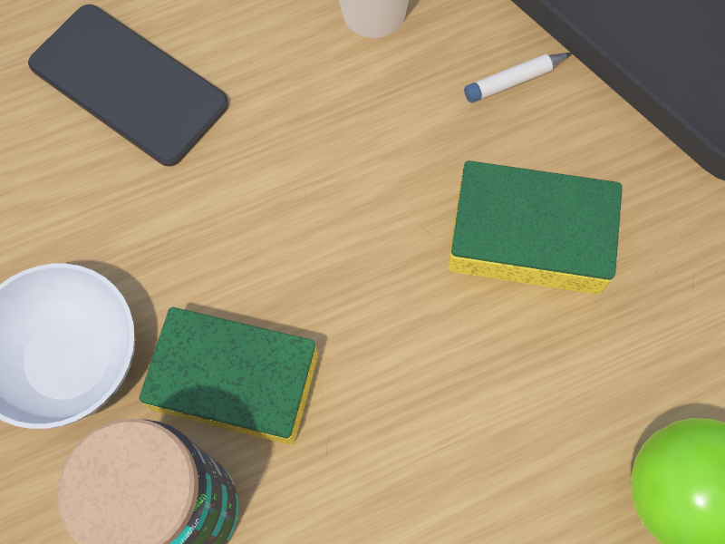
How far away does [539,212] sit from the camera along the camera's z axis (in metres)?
0.59

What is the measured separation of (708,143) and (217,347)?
1.207 feet

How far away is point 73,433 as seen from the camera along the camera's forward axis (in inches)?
22.93

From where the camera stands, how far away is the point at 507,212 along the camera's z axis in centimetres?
59.1

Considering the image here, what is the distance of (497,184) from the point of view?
59.8 centimetres

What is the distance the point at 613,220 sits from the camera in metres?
0.59

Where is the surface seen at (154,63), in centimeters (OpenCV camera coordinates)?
(-15.8, -15.9, 67.0)

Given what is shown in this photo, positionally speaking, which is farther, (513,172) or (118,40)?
(118,40)

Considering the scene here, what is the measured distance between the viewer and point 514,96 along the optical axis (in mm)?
664

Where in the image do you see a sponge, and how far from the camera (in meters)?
[536, 228], 0.587 meters

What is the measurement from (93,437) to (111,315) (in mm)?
164

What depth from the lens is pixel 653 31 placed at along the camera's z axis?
67.8cm

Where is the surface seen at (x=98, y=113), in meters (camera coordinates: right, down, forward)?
(-0.197, -0.118, 0.656)

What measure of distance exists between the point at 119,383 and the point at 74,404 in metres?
0.05

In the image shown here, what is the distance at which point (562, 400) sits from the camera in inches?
23.01

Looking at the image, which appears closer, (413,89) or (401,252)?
(401,252)

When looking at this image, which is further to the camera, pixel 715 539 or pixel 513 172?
pixel 513 172

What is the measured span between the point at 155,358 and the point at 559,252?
272 millimetres
